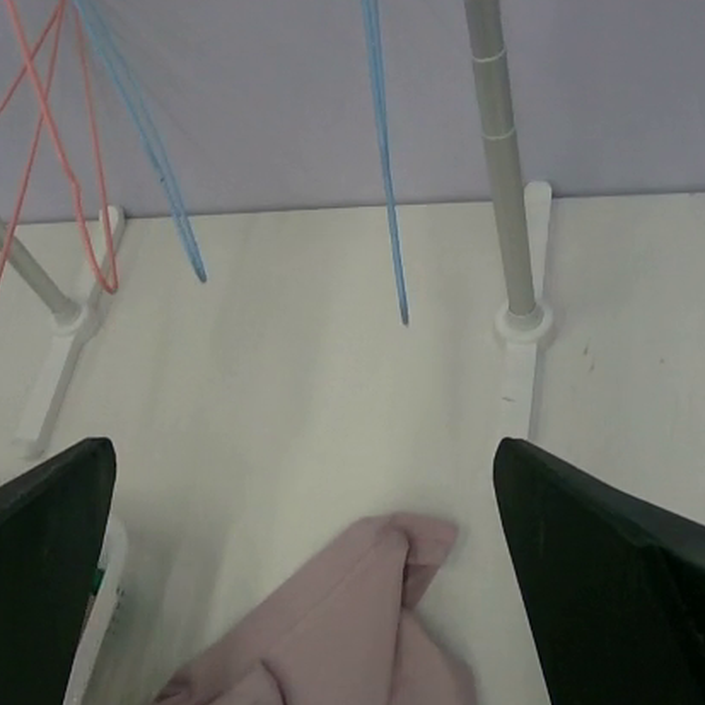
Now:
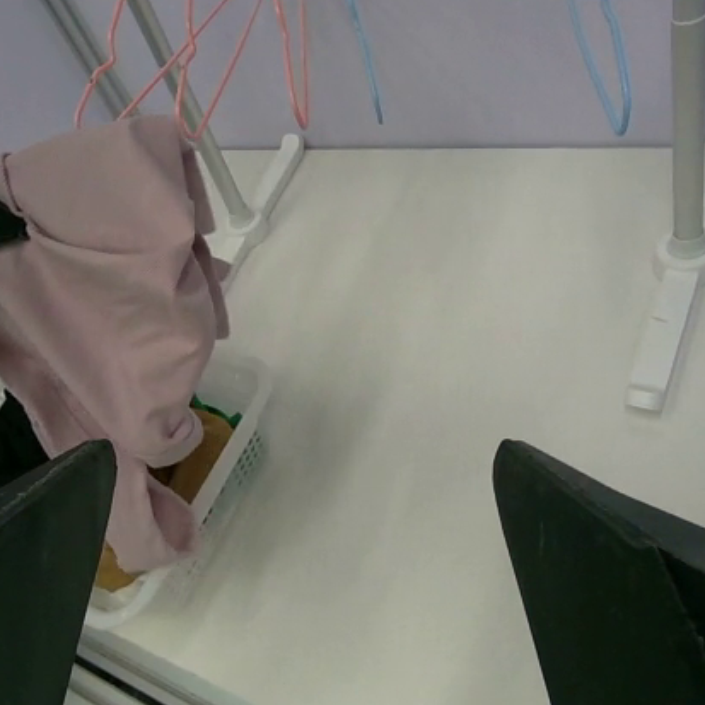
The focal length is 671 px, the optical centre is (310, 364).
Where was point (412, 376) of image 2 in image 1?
[276, 484]
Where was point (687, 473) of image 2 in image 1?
hidden
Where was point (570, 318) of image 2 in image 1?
[424, 401]
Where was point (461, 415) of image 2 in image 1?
[332, 524]
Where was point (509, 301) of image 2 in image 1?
[362, 386]
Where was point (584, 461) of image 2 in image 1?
[458, 562]
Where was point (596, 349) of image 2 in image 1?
[453, 433]
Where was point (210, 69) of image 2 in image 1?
[4, 145]
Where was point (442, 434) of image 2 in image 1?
[316, 549]
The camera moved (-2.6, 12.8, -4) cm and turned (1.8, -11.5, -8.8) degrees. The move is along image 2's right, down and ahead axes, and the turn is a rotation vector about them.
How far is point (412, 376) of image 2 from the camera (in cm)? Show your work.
Same point in image 1: (276, 484)
Lens distortion: small
Corrected for the turn = (276, 484) rotated by (-1.8, 11.5, 8.8) degrees = (391, 511)
Shift in y = 511 − 376 = 135 px
Pixels from centre = 511 − 364 = 147 px
Depth = (focal length × move down − pixels from centre × move ahead) ÷ shift = (671 × 12.8 − 147 × (-4)) ÷ 135 = (8588.8 − (-588)) ÷ 135 = 9176.8 ÷ 135 = 68.0 cm
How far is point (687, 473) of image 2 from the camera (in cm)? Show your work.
Same point in image 1: hidden, so can't triangulate
Estimated depth ≈ 53.0 cm
